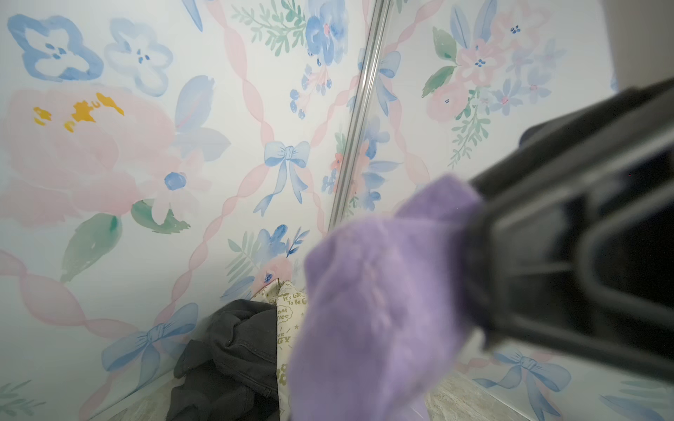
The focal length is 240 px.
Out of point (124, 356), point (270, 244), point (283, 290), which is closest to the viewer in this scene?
point (124, 356)

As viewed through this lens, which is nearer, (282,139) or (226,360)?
(226,360)

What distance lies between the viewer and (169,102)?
0.330 meters

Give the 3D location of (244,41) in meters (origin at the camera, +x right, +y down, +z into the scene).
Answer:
(-0.145, -0.269, 0.389)

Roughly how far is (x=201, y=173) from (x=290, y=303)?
284 millimetres

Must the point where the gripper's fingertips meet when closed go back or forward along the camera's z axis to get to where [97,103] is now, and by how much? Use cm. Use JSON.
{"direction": "forward", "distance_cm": 17.9}

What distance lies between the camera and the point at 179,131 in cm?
35.0

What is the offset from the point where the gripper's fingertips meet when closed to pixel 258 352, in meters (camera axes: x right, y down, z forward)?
(-0.123, 0.164, 0.303)

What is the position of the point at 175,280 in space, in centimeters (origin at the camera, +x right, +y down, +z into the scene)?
(-27.4, 10.6, 41.4)

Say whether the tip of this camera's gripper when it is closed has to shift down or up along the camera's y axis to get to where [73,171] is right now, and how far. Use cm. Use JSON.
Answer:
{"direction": "up", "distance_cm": 10.0}

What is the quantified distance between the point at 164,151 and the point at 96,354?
11.62 inches

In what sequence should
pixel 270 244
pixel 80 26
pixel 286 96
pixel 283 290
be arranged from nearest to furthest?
pixel 80 26
pixel 286 96
pixel 283 290
pixel 270 244

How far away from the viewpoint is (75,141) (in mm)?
268

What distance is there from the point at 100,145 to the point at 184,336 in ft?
1.137

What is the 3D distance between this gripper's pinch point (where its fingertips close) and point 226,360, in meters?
0.368

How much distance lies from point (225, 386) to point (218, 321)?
11.0 centimetres

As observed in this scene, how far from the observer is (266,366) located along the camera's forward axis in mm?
385

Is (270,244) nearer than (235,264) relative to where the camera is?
No

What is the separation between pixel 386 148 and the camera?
68.5cm

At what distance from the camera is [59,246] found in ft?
0.923

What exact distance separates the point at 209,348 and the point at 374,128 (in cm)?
63.7

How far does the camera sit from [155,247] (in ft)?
1.218

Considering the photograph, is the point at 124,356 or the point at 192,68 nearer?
the point at 192,68

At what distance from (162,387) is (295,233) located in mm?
393

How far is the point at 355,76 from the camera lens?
65.5cm

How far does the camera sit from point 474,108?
1.820 ft

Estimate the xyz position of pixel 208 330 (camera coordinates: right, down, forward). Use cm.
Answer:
(-23.5, 20.3, 44.8)
